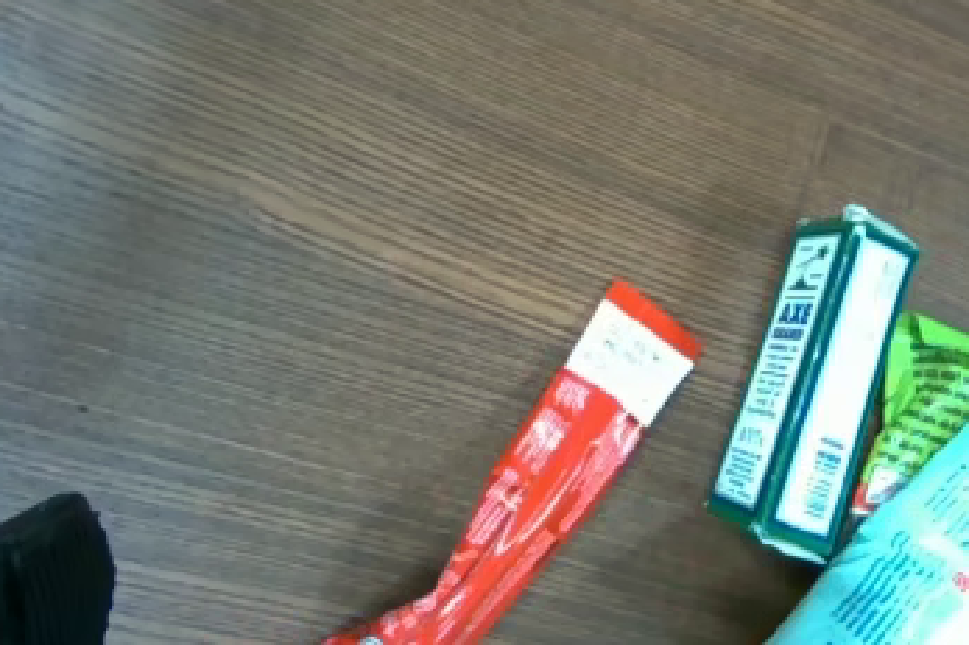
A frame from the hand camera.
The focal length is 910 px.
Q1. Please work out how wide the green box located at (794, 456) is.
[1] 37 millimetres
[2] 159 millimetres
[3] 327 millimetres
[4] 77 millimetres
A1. [1]

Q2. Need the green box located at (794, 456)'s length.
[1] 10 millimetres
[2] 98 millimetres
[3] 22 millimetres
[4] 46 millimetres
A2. [2]

